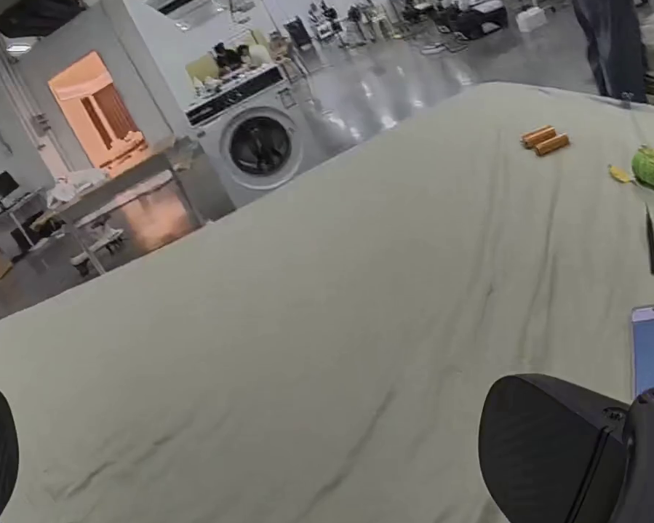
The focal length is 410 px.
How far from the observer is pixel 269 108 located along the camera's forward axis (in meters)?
2.15

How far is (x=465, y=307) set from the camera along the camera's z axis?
1.763 ft

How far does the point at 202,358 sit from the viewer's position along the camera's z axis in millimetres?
672

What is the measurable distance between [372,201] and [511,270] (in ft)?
1.34

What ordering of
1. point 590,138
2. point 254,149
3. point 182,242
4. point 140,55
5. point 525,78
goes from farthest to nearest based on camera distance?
point 140,55 > point 525,78 > point 254,149 > point 182,242 > point 590,138

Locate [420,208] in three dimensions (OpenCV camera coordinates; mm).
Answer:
(181, -97, 787)

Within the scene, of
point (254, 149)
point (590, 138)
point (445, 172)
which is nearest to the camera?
point (590, 138)

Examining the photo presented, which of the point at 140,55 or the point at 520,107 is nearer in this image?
the point at 520,107

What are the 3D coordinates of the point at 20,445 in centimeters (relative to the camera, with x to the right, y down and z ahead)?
(-55.2, 38.7, 60.0)

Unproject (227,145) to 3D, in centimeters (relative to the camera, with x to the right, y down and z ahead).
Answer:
(-55.3, -64.3, 219.9)

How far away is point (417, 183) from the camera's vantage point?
86.6 cm

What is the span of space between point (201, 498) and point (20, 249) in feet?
21.81

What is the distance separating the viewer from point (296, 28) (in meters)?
7.47

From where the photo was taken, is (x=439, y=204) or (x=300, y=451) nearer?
(x=300, y=451)

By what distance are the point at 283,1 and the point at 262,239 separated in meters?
8.32

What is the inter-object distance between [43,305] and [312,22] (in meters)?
8.27

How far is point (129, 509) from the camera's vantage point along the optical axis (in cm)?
44.3

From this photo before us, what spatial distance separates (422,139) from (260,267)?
549mm

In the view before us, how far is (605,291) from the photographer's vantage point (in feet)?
1.44

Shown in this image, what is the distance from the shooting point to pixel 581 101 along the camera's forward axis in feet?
2.69

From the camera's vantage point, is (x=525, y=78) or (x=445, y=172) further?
(x=525, y=78)

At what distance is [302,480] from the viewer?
42.4cm

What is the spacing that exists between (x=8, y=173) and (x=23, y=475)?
21.577 ft
